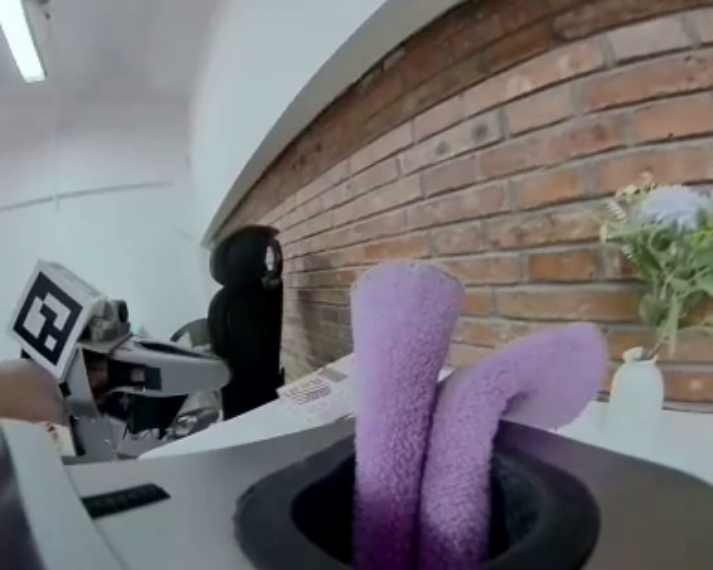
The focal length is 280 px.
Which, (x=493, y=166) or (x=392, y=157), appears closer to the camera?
(x=493, y=166)

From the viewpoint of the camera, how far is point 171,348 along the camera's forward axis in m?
0.268

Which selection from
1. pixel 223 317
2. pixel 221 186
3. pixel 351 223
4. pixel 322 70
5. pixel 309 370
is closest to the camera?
pixel 322 70

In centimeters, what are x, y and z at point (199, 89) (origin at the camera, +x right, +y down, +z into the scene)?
(-136.2, -154.6, 193.1)

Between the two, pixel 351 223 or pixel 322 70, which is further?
pixel 351 223

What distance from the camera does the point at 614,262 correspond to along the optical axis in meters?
0.266

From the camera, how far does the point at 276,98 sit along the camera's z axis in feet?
2.282

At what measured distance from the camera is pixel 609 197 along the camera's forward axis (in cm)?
25.7

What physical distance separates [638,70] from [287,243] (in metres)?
1.173

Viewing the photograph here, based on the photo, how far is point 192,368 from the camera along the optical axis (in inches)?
9.04

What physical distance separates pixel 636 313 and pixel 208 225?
238.2 cm

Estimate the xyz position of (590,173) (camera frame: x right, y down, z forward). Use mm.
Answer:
(306, -153, 269)

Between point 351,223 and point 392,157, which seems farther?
point 351,223

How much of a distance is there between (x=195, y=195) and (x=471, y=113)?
289.7 cm

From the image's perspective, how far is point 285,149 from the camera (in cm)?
102.4

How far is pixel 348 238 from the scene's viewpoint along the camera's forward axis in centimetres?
77.7

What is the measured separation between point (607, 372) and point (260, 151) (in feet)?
3.630

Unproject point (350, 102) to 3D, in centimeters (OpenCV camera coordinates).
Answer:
(-3.6, -47.7, 65.7)

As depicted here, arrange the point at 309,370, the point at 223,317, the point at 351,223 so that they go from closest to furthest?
the point at 223,317 < the point at 351,223 < the point at 309,370

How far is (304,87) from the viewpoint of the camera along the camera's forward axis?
571mm

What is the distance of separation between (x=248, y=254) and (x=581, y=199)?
2.642 ft

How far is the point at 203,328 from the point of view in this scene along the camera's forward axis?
2.836 m

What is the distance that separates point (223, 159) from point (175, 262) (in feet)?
6.429
